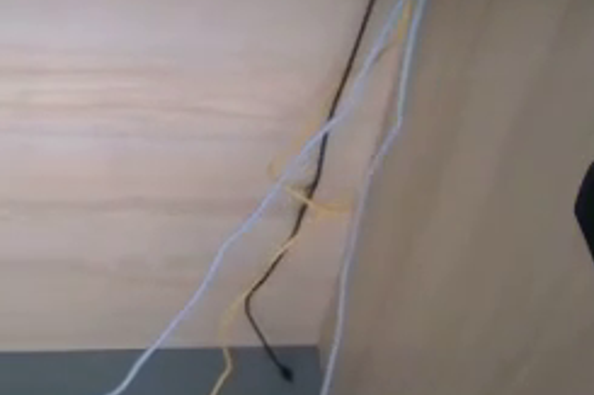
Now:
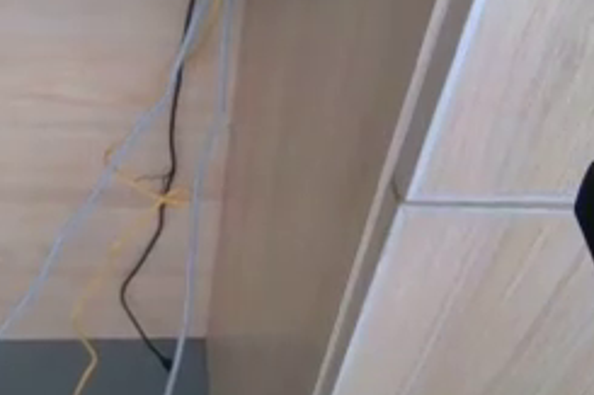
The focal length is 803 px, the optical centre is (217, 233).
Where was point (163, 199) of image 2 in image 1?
[310, 210]
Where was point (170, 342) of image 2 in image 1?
[287, 351]
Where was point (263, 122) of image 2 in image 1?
[471, 138]
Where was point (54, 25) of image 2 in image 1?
[226, 40]
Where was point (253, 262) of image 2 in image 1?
[445, 274]
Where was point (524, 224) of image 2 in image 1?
out of view
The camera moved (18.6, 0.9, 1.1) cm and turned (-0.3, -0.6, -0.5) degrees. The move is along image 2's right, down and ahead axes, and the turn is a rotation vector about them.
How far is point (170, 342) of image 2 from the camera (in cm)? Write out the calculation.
Same point in image 1: (287, 351)
Lens distortion: small
Corrected for the turn = (287, 351) rotated by (0.3, 0.6, 0.5) degrees = (294, 347)
Shift in x = 294 - 170 = 124 px
Pixels from centre = 294 - 217 = 77 px
Depth = (focal length * move right - pixels from centre * move ahead) / shift = (803 * 18.6 - 77 * 1.1) / 124 = (14935.8 - 84.7) / 124 = 14851.1 / 124 = 119.8 cm
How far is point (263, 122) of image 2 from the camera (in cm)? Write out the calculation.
Same point in image 1: (471, 138)
Lens distortion: small
Corrected for the turn = (471, 138) rotated by (0.3, 0.6, 0.5) degrees = (481, 136)
Shift in x = 481 - 263 = 218 px
Pixels from centre = 481 - 217 = 264 px
Depth = (focal length * move right - pixels from centre * move ahead) / shift = (803 * 18.6 - 264 * 1.1) / 218 = (14935.8 - 290.4) / 218 = 14645.4 / 218 = 67.2 cm
